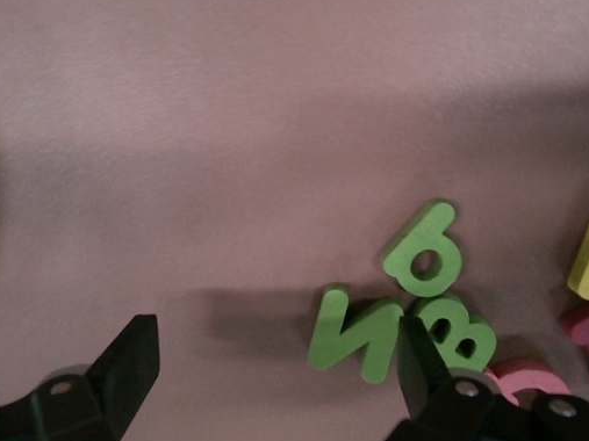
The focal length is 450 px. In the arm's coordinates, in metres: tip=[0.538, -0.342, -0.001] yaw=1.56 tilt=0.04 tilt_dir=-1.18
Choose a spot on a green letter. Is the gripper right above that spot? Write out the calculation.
Green letter: at (422, 235)
Where the gripper would land: (279, 335)
Gap right in the image ≈ 0.053 m
Gap up in the image ≈ 0.041 m
Image right, in the arm's axes = (cos(yaw), sin(yaw)) = (cos(1.56), sin(1.56)) = (0.011, 1.000)
Image up, in the arm's axes = (-sin(yaw), cos(yaw)) = (-1.000, 0.011)
Move = gap right · image right + gap up · image up = 0.053 · (0.011, 1.000) + 0.041 · (-1.000, 0.011) = (-0.040, 0.053) m
Goal = tip + move = (0.538, -0.342) + (-0.040, 0.053) = (0.498, -0.289) m
Distance to move = √((-0.040)² + 0.053²) = 0.066 m
Lined up (within 0.02 m)? 0.066 ≥ 0.02, so no
